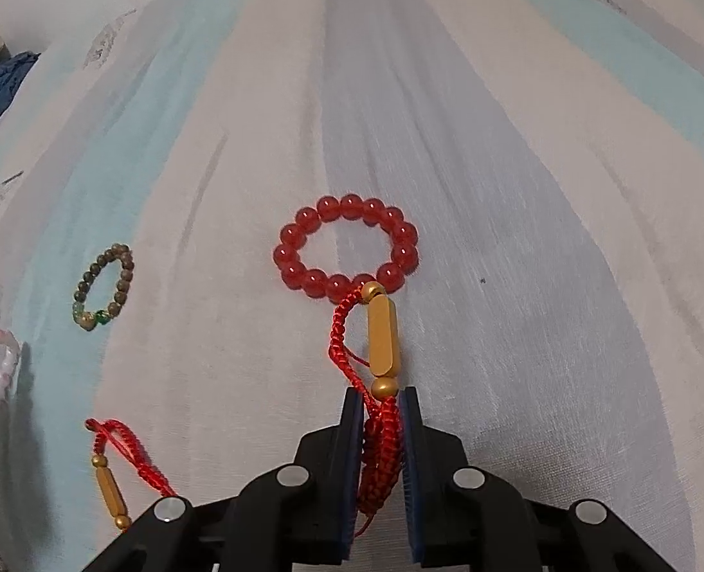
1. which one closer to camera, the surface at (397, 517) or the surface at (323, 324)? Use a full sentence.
For the surface at (397, 517) versus the surface at (323, 324), closer to the camera is the surface at (397, 517).
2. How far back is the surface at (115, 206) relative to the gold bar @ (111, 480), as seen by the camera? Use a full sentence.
The depth of the surface at (115, 206) minus the depth of the gold bar @ (111, 480) comes out to 0.128 metres.
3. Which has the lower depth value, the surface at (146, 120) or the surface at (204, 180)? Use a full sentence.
Of the two, the surface at (146, 120) and the surface at (204, 180), the one nearest the camera is the surface at (204, 180).
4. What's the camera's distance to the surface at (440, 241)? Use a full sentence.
The distance between the lens and the surface at (440, 241) is 0.210 metres.
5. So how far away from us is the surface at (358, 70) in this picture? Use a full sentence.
The distance between the lens and the surface at (358, 70) is 0.340 metres.
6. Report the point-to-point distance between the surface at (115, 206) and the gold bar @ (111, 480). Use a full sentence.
The Euclidean distance from the surface at (115, 206) to the gold bar @ (111, 480) measures 0.224 metres.
